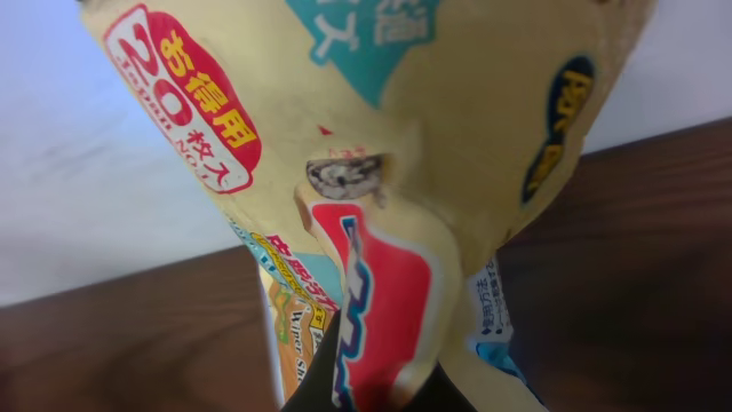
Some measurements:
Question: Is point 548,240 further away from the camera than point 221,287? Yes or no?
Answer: No.

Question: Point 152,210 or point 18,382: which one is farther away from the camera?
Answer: point 18,382

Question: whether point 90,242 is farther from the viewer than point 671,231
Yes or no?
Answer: Yes.

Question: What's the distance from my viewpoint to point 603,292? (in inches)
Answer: 8.0

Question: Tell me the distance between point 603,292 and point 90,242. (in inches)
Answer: 15.2

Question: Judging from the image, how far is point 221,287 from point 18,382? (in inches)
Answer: 10.1

